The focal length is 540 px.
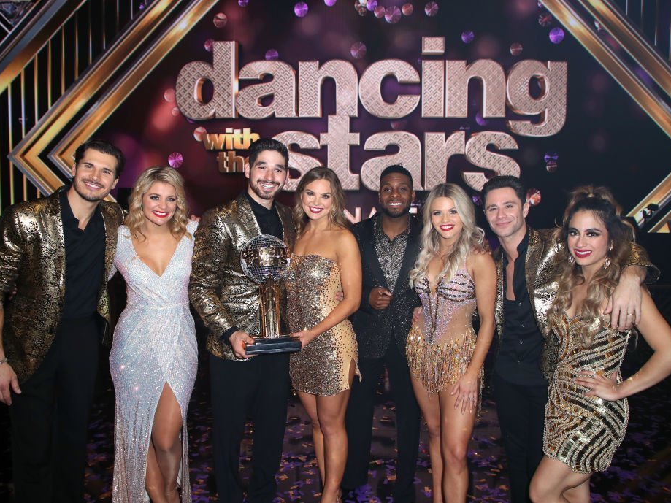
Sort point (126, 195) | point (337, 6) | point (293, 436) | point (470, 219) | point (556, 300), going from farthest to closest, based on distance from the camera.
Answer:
point (337, 6)
point (126, 195)
point (293, 436)
point (470, 219)
point (556, 300)

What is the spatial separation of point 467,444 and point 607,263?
994 millimetres

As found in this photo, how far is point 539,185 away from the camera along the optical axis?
23.7ft

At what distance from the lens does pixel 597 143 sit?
23.7 ft

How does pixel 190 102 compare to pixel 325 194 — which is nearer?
pixel 325 194

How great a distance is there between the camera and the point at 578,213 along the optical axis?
2164mm

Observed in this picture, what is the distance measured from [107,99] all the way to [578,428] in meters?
7.03

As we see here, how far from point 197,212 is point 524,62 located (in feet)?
15.4

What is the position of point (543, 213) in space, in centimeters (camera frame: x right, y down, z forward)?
(277, -51, 727)

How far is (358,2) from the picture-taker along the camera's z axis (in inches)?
278

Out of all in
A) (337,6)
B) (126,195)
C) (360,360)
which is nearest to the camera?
(360,360)

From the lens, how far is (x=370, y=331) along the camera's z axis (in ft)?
10.3

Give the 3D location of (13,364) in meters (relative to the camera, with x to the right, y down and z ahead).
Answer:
(-1.43, 0.50, 2.37)

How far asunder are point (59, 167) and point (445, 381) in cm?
658

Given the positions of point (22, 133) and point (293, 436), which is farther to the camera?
point (22, 133)

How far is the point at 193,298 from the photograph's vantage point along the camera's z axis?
2.53 metres

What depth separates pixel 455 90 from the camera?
23.2ft

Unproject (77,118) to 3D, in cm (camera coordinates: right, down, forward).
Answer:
(-346, -179, 720)

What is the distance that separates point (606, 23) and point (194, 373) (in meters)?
7.18

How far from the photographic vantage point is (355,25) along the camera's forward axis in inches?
278

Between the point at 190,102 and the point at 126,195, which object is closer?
the point at 126,195

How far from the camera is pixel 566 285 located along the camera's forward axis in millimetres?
2208

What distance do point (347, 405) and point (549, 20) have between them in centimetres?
622
